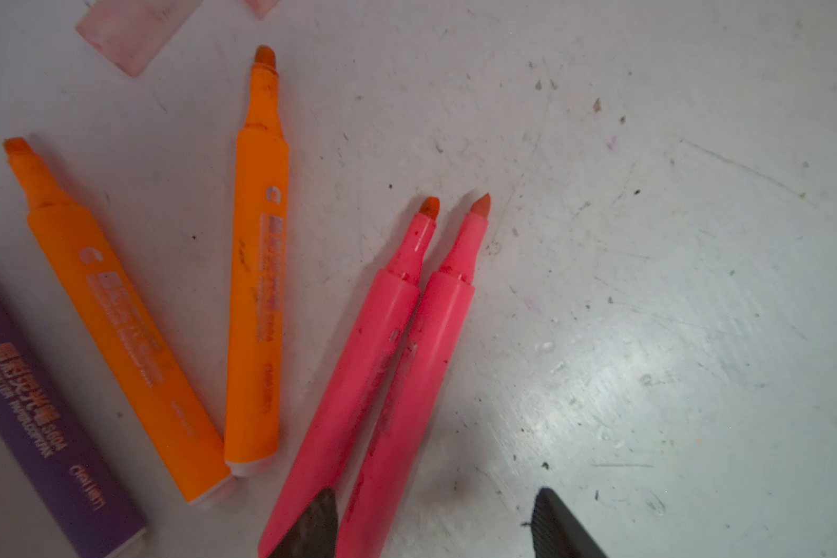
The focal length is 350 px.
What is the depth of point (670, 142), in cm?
11.7
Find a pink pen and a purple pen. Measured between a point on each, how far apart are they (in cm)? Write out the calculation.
Pink pen: at (433, 337), depth ≈ 10.8 cm
Purple pen: at (99, 519), depth ≈ 11.1 cm
Gap across the image ≈ 11.8 cm
Depth gap = 11.1 − 10.8 = 0.3 cm
Distance = √(gap across the image² + depth gap²) = √(11.8² + 0.3²) = 11.8 cm
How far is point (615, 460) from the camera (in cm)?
12.2
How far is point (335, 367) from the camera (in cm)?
11.2
